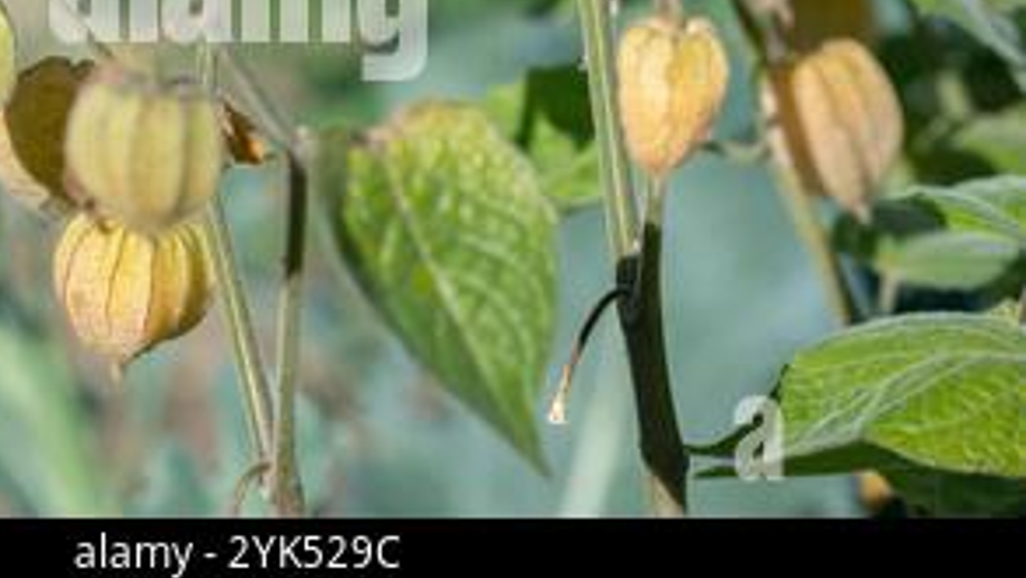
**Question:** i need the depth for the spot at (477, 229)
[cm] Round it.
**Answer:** 95

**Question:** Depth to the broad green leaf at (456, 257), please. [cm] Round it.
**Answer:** 95

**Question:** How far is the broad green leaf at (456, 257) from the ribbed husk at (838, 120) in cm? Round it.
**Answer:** 11

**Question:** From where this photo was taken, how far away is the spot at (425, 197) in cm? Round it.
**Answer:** 95

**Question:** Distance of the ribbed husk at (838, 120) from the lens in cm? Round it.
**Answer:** 100

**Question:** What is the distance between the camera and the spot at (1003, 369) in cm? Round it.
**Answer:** 90

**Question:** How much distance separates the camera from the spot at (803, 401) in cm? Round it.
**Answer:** 90

